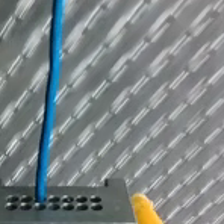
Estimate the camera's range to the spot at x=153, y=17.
The spot at x=153, y=17 appears at a camera distance of 21.7 centimetres.
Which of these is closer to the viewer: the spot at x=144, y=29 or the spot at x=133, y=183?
Out of the spot at x=144, y=29 and the spot at x=133, y=183, closest to the camera is the spot at x=144, y=29.
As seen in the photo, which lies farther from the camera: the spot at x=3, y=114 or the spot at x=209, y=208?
Between the spot at x=3, y=114 and the spot at x=209, y=208, the object deeper in the scene is the spot at x=209, y=208.
